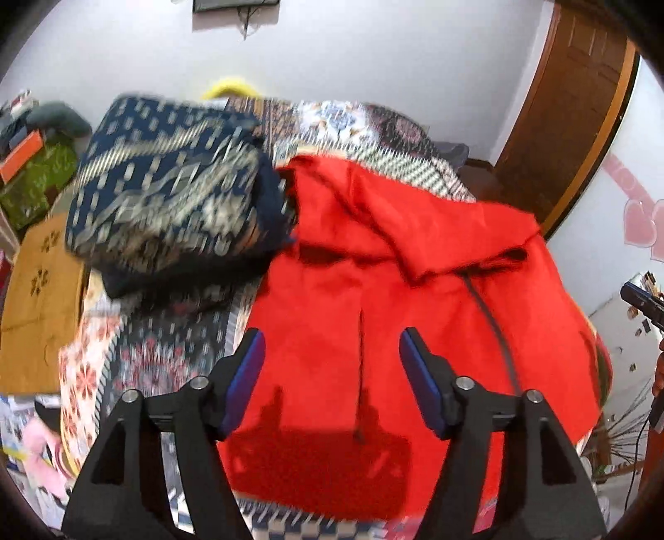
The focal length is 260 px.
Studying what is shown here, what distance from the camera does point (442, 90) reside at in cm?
124.5

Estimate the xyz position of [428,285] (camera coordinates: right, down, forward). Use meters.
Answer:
(0.125, 0.024, 0.318)

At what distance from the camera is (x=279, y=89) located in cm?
106.2

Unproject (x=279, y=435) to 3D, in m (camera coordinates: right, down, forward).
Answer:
(-0.044, 0.139, 0.174)

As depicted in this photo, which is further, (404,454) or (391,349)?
(391,349)

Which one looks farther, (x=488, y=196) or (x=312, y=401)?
(x=488, y=196)

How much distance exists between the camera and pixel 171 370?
0.677 feet

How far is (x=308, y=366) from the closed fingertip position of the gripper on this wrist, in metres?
0.109

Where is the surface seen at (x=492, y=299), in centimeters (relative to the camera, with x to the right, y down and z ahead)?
(22.0, 4.4, 30.1)

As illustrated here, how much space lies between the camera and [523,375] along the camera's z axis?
0.679 feet

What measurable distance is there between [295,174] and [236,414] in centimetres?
28.3

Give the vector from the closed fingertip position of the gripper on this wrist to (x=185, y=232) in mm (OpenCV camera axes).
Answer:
(-110, -61, 37)

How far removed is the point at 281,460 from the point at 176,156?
27.0cm

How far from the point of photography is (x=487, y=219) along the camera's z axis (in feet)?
1.231

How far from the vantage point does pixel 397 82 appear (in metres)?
1.167

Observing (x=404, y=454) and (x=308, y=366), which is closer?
(x=404, y=454)

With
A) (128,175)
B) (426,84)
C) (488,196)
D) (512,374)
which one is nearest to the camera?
(128,175)

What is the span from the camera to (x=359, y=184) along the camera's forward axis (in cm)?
32.3

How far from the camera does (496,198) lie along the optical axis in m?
1.578

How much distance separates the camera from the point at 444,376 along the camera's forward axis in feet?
0.252

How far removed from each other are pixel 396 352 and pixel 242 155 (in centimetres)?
23.9

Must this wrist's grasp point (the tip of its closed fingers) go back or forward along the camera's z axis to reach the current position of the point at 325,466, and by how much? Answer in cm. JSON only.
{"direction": "forward", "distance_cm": 2.9}

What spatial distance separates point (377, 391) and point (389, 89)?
5.081 ft

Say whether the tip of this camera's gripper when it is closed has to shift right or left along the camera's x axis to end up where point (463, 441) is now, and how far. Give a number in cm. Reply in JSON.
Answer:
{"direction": "right", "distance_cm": 3.4}

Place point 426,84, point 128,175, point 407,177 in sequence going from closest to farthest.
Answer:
1. point 128,175
2. point 407,177
3. point 426,84

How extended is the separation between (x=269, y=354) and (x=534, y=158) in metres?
2.153

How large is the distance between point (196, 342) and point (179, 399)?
20.1 cm
